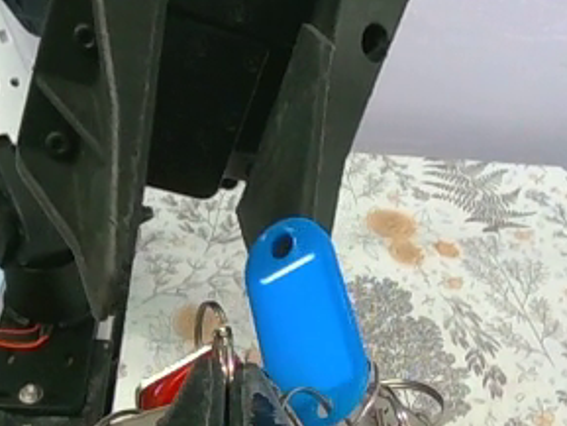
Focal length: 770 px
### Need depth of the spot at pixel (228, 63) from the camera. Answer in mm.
I'd estimate 217 millimetres.

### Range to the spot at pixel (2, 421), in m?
0.475 metres.

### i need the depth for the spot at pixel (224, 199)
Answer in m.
It's about 0.710 metres away.

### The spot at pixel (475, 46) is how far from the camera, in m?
That's 0.802 metres.

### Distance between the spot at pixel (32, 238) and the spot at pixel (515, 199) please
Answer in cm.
Approximately 48.7 centimetres.

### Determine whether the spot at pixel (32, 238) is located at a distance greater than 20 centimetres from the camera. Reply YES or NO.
YES.

